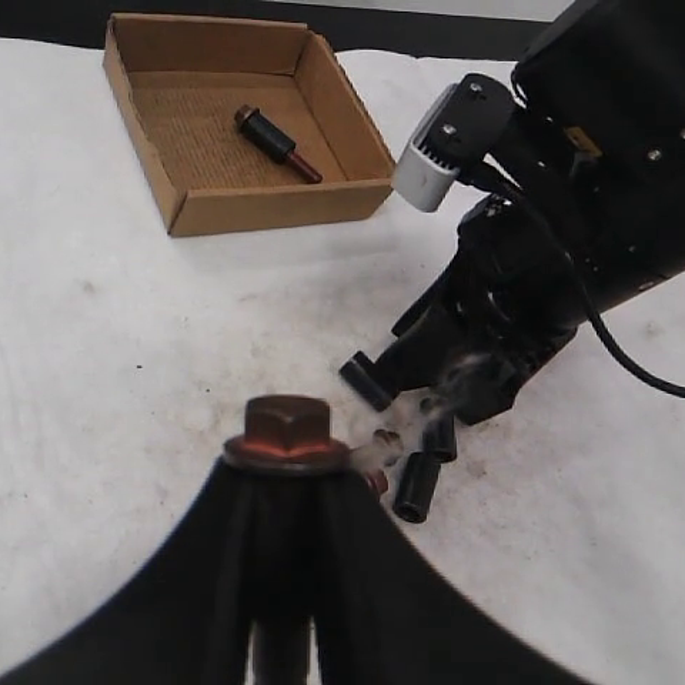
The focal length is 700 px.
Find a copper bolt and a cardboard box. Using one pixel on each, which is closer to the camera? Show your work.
Copper bolt: pixel (284, 425), depth ≈ 10.6 cm
Cardboard box: pixel (240, 214), depth ≈ 42.6 cm
Comparison: 10.6 < 42.6
Answer: copper bolt
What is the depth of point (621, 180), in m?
0.28
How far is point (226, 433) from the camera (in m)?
0.36
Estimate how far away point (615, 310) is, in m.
0.53
